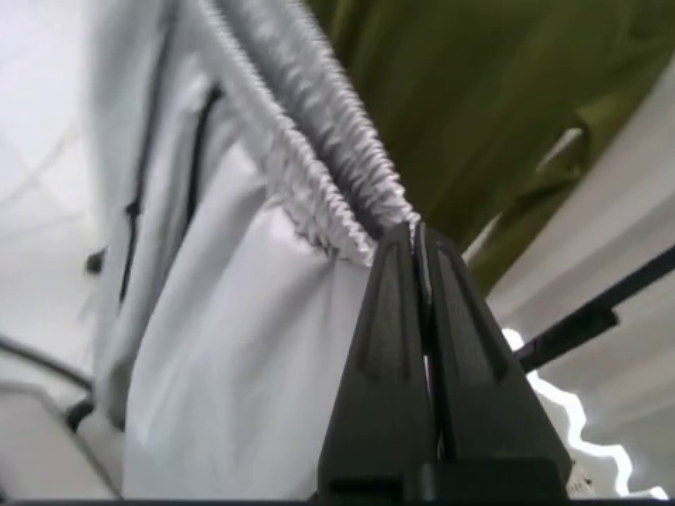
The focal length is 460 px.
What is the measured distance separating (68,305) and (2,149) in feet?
1.537

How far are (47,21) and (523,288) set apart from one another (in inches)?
65.56

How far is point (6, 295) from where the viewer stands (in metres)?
0.998

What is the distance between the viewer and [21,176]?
1166mm

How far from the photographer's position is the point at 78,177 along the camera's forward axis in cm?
121.6

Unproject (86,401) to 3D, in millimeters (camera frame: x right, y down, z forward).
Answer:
(-487, 290, 932)

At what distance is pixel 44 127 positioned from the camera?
4.156 feet

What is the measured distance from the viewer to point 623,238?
104.8 centimetres

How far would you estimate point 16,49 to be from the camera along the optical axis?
4.516 ft

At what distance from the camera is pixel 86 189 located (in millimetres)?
1202

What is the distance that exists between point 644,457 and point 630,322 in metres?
0.466

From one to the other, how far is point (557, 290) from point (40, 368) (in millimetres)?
1234

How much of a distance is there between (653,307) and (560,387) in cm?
42.6

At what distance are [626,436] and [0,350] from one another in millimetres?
1584

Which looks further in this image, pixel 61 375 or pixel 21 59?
pixel 21 59

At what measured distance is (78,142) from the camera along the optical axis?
1.274m

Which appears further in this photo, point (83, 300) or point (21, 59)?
point (21, 59)

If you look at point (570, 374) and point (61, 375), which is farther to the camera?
point (570, 374)

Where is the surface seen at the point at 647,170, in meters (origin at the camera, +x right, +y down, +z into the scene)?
(0.683, -0.182, 0.950)

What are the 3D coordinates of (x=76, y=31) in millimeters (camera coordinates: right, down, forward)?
(-812, -694, 1494)

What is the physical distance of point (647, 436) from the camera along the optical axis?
123.0 centimetres
